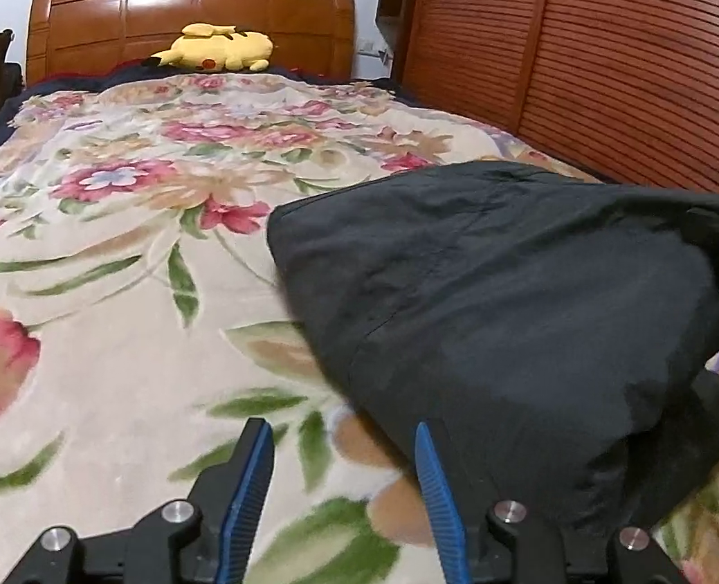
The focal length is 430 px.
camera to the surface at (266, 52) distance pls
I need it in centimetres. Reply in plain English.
In this image, the depth of the surface at (266, 52) is roughly 144.0cm.

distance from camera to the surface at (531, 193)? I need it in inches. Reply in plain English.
The estimated depth of the surface at (531, 193) from the camera is 10.4in.

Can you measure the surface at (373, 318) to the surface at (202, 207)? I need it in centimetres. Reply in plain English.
The direct distance between the surface at (373, 318) and the surface at (202, 207) works out to 35.0cm.

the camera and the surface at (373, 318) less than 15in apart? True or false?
true

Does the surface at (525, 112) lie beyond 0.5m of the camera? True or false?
true

